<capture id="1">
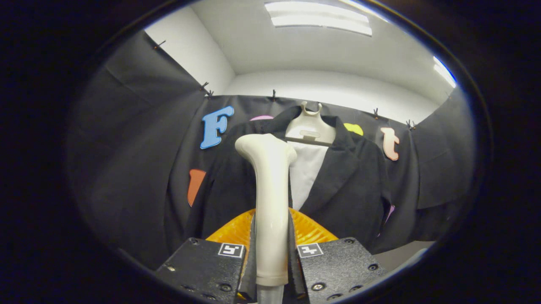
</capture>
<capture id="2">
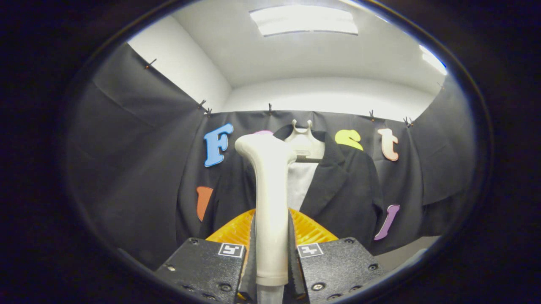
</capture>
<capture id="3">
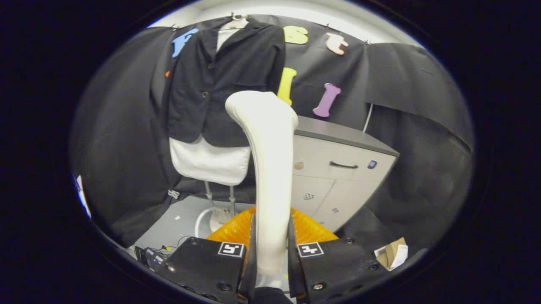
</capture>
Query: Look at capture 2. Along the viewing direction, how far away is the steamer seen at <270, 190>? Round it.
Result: approximately 5 inches
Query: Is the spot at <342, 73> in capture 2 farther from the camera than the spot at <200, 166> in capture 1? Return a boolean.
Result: true
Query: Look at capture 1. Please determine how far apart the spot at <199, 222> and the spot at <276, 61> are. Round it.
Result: approximately 94 inches
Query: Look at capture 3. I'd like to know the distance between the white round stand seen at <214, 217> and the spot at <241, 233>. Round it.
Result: approximately 42 inches
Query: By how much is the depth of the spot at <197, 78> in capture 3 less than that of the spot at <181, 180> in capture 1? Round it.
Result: 17 inches
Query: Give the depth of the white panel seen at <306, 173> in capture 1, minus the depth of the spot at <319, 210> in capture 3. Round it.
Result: -12 inches
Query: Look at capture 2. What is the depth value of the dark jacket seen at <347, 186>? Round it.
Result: approximately 11 inches
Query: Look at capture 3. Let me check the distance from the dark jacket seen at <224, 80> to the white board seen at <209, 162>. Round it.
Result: approximately 13 inches
